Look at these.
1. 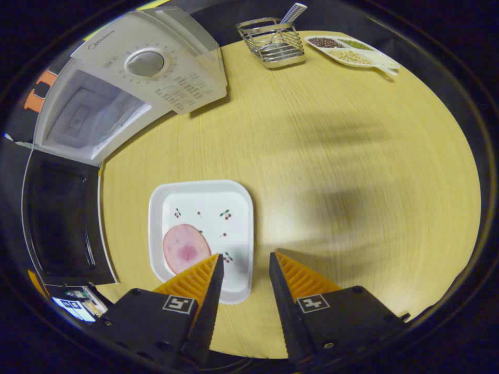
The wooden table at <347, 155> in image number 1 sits 15.2 cm from the camera.
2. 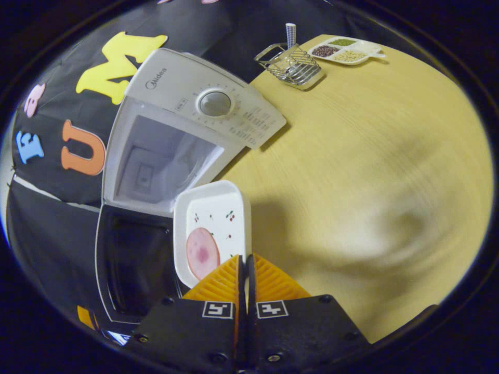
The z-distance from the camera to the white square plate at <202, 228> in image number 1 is 19.0 cm.
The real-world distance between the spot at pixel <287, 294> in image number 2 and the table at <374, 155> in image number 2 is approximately 19.2 cm.
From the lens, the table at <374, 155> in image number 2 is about 15.9 cm away.
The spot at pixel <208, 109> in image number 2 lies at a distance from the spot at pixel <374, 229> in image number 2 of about 25.6 cm.
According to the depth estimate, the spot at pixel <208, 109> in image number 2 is 18.6 cm from the camera.
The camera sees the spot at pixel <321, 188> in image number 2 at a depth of 20.5 cm.
